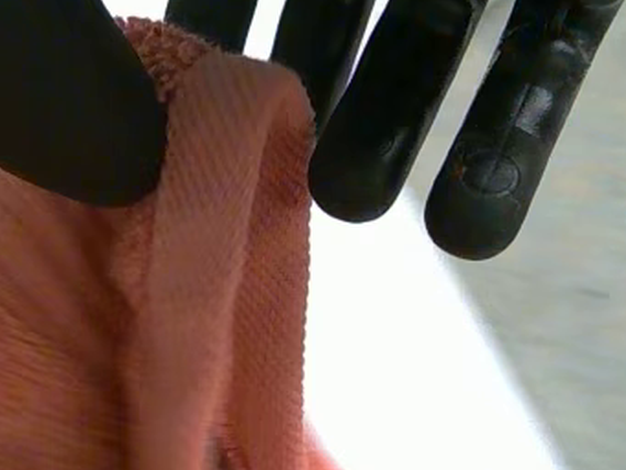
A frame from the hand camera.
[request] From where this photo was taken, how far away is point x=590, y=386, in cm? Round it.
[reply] 63 centimeters
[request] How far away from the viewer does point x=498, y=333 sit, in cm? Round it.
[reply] 70 centimeters
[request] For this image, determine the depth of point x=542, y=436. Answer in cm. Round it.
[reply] 63 centimeters
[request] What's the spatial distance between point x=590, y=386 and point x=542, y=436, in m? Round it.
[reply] 0.06 meters
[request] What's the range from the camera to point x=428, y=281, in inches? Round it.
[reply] 25 inches
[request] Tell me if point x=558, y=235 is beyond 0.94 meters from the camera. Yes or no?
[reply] no
